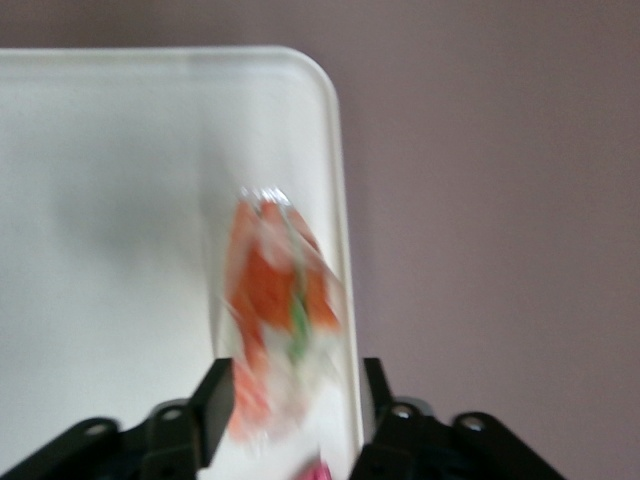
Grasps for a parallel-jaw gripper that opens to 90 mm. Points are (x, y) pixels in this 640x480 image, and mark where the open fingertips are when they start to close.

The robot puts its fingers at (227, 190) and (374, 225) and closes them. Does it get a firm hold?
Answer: No

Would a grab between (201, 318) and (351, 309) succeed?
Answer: Yes

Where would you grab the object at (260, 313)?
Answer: [[197, 314], [346, 342]]

